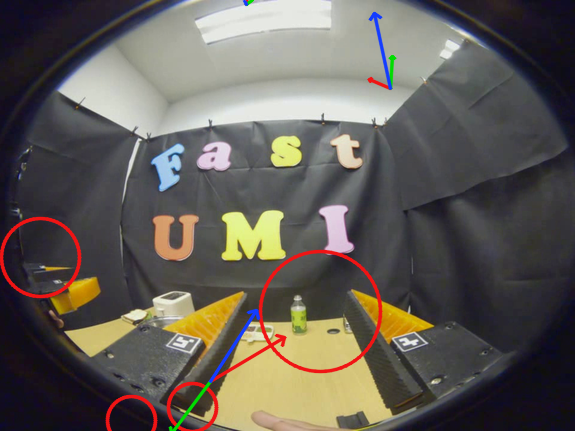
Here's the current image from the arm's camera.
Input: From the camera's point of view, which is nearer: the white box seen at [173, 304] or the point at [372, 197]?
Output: The white box seen at [173, 304].
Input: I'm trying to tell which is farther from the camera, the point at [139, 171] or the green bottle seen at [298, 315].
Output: The point at [139, 171].
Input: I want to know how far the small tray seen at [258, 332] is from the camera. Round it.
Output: Around 0.67m.
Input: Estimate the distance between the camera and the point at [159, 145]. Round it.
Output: Around 1.14m.
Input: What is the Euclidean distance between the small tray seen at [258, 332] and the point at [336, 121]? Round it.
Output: Around 1.55m.
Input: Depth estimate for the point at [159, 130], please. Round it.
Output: Around 1.81m.
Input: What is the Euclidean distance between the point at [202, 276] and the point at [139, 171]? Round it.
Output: Around 0.97m.
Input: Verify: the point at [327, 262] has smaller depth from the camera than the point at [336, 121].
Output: Yes.
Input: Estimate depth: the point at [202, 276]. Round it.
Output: Around 0.98m.
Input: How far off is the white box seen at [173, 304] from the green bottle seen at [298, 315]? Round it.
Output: Around 0.53m.
